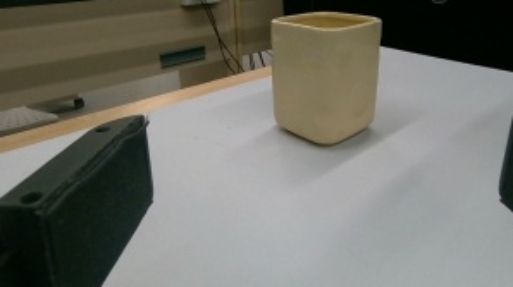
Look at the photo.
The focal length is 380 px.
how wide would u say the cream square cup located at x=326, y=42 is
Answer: 9.6 cm
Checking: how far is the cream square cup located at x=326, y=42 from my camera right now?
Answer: 30.2 cm
